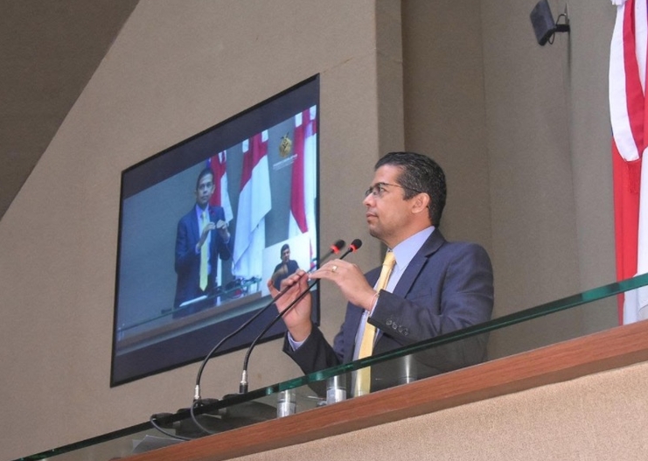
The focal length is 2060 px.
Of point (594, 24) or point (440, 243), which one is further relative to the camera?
point (594, 24)

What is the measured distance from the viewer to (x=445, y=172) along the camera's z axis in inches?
315

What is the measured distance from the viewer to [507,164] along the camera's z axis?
8.32 m

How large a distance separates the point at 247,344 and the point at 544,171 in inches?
53.6

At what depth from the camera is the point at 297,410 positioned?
3117 mm

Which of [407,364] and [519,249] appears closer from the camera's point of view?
[407,364]

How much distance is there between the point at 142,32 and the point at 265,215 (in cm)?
249

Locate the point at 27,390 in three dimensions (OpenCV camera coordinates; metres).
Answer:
(-1.46, 0.79, 10.10)

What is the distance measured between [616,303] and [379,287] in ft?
10.4

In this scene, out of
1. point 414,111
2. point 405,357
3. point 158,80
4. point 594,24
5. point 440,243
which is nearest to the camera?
point 405,357

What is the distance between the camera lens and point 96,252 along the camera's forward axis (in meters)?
9.80

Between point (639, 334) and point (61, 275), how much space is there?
8.12 metres

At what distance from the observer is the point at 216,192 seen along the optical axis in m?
8.52

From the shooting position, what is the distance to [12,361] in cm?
1041

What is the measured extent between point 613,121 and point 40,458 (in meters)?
2.18

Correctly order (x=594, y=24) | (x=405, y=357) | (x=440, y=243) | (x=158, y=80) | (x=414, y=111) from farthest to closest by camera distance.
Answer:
(x=158, y=80) → (x=414, y=111) → (x=594, y=24) → (x=440, y=243) → (x=405, y=357)

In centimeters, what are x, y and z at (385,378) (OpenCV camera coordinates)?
(8, 20, 280)

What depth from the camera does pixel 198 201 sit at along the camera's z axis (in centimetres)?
869

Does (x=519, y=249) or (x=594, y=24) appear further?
(x=519, y=249)

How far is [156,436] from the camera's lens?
3545 mm

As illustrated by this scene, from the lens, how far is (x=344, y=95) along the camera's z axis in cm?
756

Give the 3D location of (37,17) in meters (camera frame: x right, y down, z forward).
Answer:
(-1.42, -1.06, 10.17)

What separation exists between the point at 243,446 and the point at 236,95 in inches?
217
